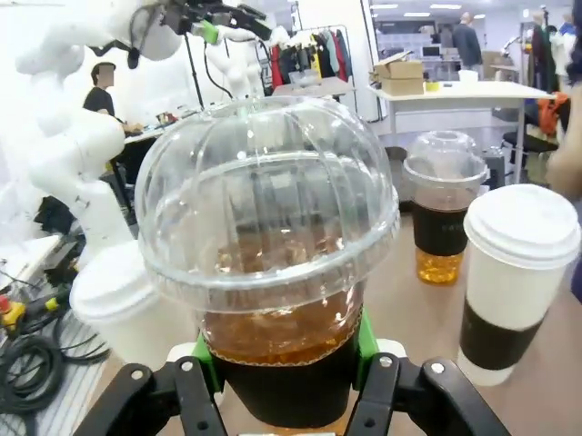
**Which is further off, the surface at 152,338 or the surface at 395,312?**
surface at 395,312

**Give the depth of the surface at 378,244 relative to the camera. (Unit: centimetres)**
8.6

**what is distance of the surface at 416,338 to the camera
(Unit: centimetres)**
31.4

